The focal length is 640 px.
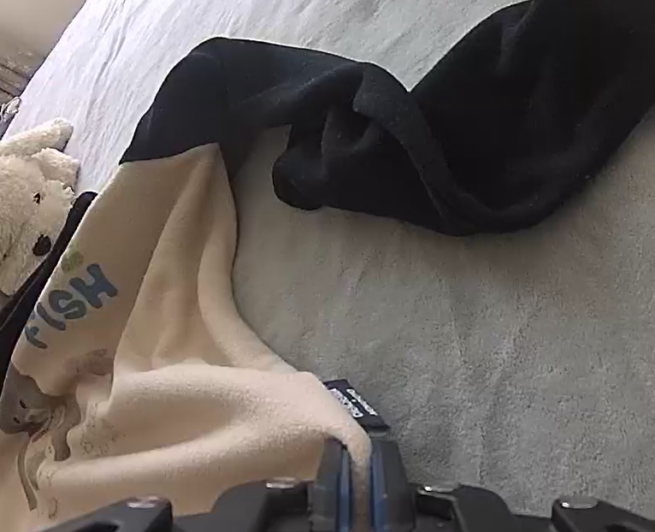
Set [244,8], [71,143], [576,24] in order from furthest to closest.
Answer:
[71,143] → [244,8] → [576,24]

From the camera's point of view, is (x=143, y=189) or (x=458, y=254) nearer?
(x=458, y=254)

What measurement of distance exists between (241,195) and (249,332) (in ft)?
0.307

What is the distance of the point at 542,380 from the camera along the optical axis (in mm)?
165

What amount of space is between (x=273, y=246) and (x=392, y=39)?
0.118 m

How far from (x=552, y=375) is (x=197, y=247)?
20.3cm

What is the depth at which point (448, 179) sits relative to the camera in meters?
0.196

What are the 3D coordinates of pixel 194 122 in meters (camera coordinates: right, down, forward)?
(-0.068, -0.074, 0.317)

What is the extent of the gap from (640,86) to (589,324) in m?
0.073

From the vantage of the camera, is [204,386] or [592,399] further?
[204,386]

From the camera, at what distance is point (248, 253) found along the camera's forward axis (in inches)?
11.95

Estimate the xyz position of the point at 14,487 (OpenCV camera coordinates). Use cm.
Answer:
(-22.6, 15.5, 39.6)

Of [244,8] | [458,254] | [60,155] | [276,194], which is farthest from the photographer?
[60,155]

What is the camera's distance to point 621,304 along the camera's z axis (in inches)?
6.21

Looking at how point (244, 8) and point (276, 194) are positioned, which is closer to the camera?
point (276, 194)

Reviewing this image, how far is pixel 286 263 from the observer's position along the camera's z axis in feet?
0.907

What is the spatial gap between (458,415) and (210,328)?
13.3 centimetres

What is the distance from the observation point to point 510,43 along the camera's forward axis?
196 millimetres

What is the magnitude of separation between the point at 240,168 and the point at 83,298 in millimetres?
114

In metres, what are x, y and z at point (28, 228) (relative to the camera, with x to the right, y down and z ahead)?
(-0.275, -0.037, 0.541)

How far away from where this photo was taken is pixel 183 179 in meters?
0.326

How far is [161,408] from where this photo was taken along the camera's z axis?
22.1 centimetres

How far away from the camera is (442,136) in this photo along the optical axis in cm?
21.1
